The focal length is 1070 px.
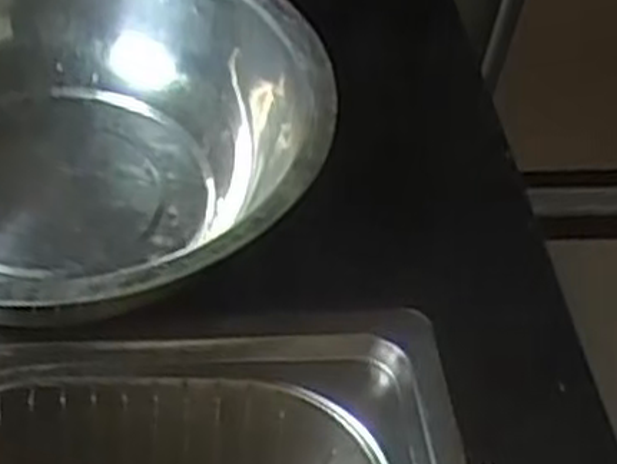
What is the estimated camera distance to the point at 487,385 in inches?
26.88

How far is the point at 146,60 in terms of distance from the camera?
2.769ft

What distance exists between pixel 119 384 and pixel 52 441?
6.6 centimetres

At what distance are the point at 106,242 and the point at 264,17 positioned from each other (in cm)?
19.6

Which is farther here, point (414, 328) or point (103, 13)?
point (103, 13)

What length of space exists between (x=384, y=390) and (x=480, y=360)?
2.48 inches

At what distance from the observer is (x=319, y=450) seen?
0.739 metres

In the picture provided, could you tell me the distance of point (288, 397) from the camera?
688 mm

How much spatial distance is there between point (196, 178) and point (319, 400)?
0.202 metres

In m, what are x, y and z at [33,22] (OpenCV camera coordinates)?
(-0.218, -0.167, 0.846)

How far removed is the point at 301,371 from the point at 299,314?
0.128 feet

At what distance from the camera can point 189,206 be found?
2.512ft

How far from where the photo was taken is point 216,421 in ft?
2.318

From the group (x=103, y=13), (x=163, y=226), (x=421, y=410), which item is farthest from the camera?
(x=103, y=13)

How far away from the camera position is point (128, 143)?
2.699 ft

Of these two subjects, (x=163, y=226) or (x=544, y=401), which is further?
(x=163, y=226)

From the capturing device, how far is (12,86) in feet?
2.779

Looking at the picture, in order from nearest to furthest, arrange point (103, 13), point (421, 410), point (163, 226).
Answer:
1. point (421, 410)
2. point (163, 226)
3. point (103, 13)

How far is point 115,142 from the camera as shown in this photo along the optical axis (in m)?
0.814

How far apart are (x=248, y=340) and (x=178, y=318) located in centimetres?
4.9

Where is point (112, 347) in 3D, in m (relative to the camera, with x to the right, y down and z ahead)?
(-0.127, 0.074, 0.682)

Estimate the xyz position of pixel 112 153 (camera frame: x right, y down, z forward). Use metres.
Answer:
(-0.148, -0.059, 0.802)

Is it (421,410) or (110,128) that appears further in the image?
(110,128)
